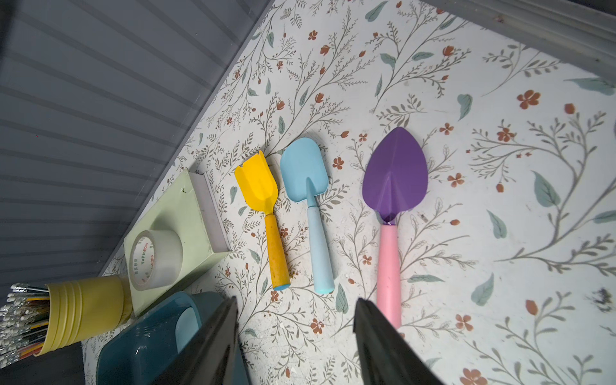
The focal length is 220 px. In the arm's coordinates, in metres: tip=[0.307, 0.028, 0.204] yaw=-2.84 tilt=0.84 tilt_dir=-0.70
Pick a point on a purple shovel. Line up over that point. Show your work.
Purple shovel: at (395, 173)
Where the gripper would land: (379, 269)
Gap right in the picture: about 0.024 m
Gap up in the picture: about 0.098 m
Picture right, in the arm's axes = (cos(yaw), sin(yaw)) = (cos(-2.84), sin(-2.84)) = (-0.955, -0.297)
Picture up, in the arm's axes = (-sin(yaw), cos(yaw)) = (0.297, -0.955)
Move = gap right * picture right + gap up * picture up = 0.024 * (-0.955, -0.297) + 0.098 * (0.297, -0.955) = (0.006, -0.101) m
New position = tip + move = (0.307, 0.028) + (0.006, -0.101) = (0.313, -0.073) m
Length of the move = sqrt(0.006^2 + (-0.101)^2) = 0.101 m
Lined up already (within 0.02 m)? 0.101 >= 0.02, so no
